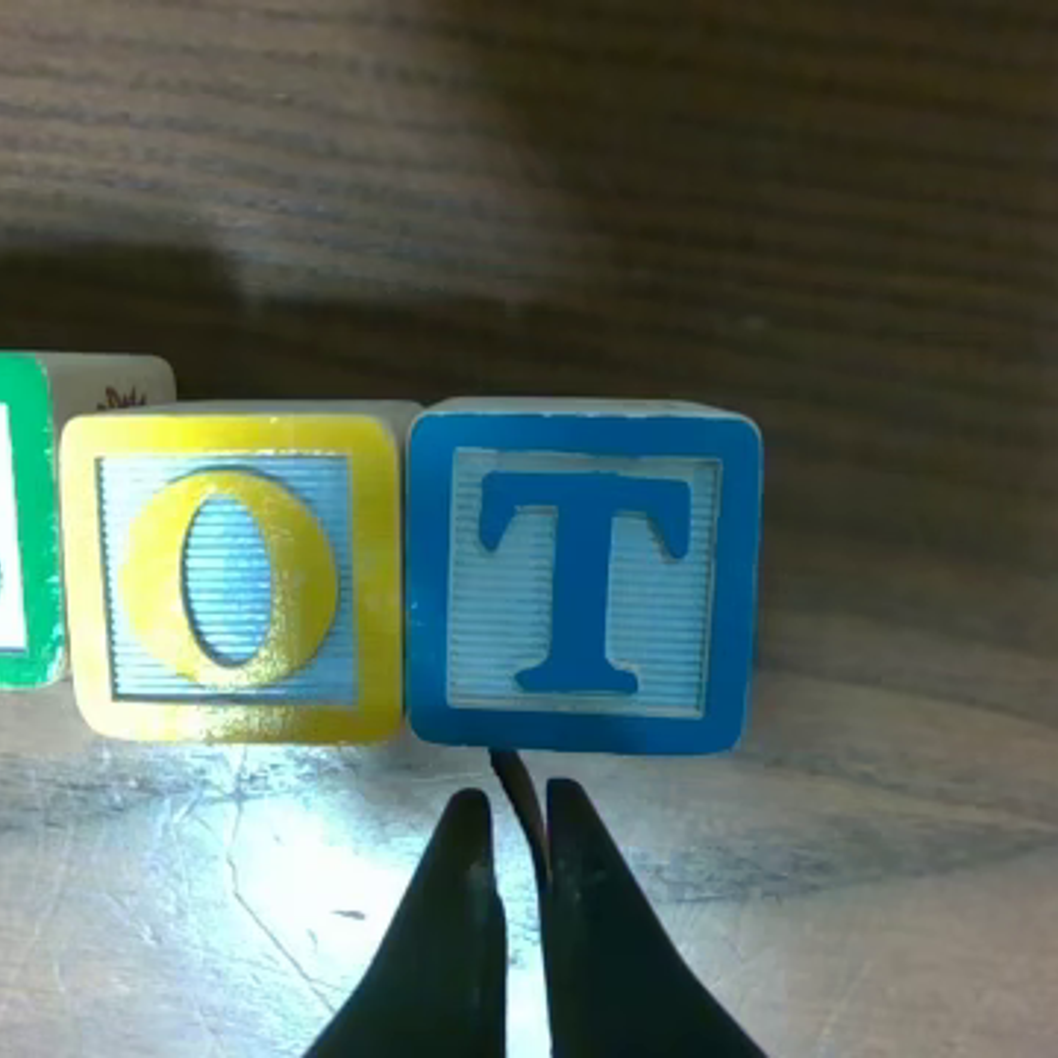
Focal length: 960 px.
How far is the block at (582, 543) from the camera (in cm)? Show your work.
Real size ≈ 3.1 cm
Edge pixels: (578, 749), (586, 399)
Apparent size = √((586 − 578)² + (749 − 399)²) = 350 px
Depth = focal length × real size ÷ apparent size = 960 × 3.1 ÷ 350 = 8.5 cm
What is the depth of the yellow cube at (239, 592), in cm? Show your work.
Real size ≈ 3.0 cm
Edge pixels: (239, 404), (239, 742)
Apparent size = 742 − 404 = 338 px
Depth = focal length × real size ÷ apparent size = 960 × 3.0 ÷ 338 = 8.5 cm
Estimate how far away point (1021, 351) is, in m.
0.106
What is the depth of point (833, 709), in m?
0.114
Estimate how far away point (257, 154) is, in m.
0.106
